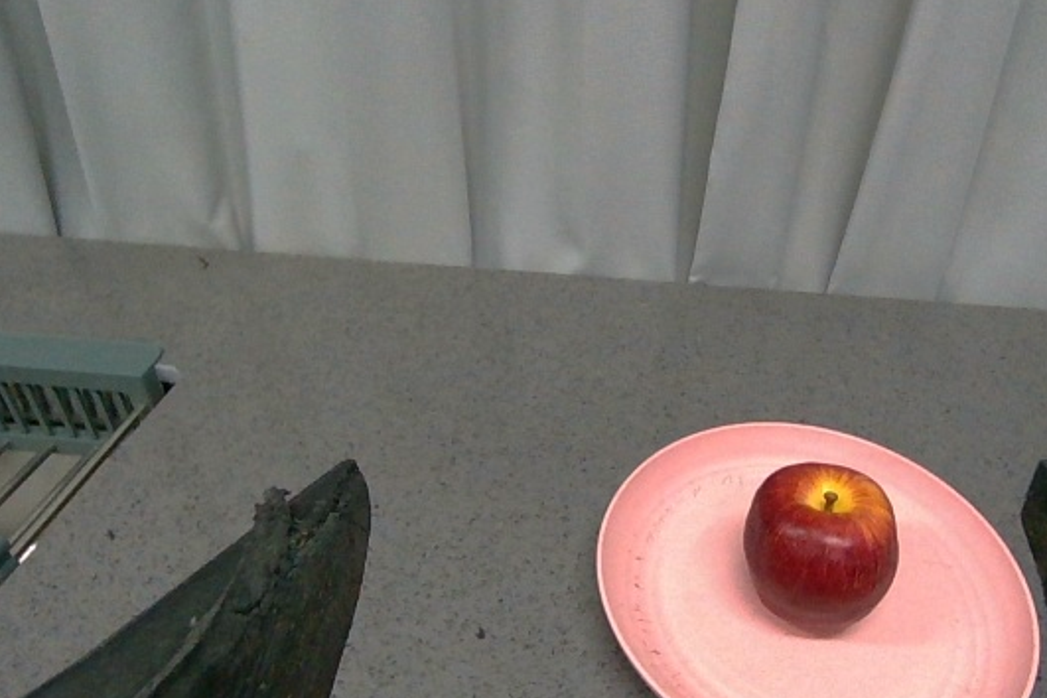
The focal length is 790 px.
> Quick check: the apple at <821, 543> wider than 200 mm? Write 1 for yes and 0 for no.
0
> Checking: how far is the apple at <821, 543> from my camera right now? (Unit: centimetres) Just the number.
37
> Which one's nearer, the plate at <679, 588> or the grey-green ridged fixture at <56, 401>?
plate
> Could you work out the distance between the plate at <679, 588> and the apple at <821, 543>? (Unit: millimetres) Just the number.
90
